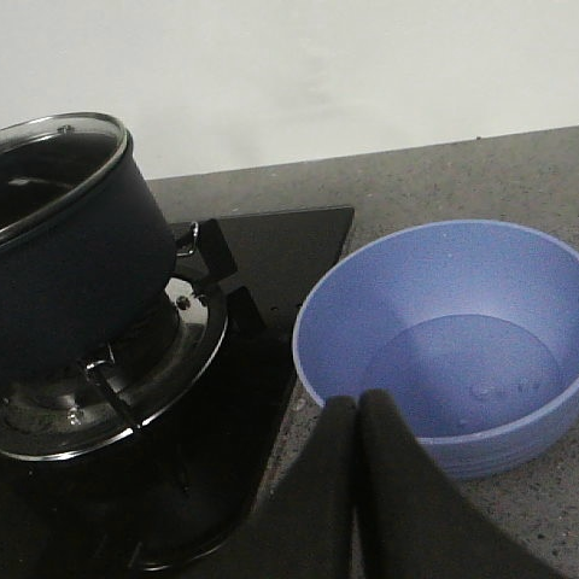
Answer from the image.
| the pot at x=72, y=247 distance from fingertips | 24.1 cm |
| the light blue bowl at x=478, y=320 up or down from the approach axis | down |
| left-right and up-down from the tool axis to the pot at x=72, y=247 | 14.4 cm to the left, 2.1 cm down |
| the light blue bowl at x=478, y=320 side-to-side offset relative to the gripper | 7.2 cm to the right |
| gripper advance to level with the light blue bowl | 21.9 cm |
